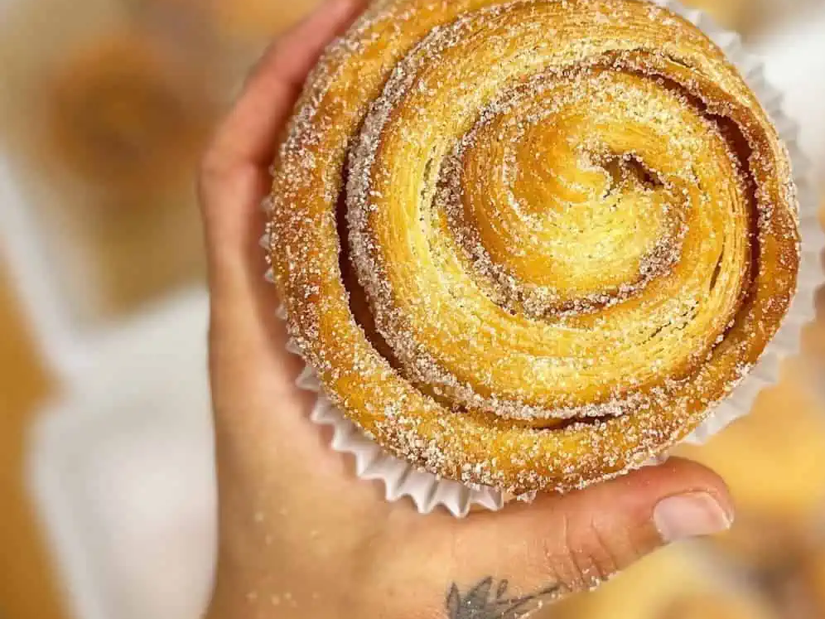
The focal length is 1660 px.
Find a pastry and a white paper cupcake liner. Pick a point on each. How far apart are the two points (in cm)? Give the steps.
Pastry: pixel (528, 226), depth ≈ 29.3 cm
White paper cupcake liner: pixel (720, 415), depth ≈ 31.9 cm
Difference across the image ≈ 5.1 cm
Depth difference = 31.9 − 29.3 = 2.6 cm
Straight-line distance = √(difference across the image² + depth difference²) = √(5.1² + 2.6²) = 5.7 cm
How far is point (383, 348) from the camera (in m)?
0.302
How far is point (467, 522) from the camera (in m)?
0.306
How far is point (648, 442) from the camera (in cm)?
29.6
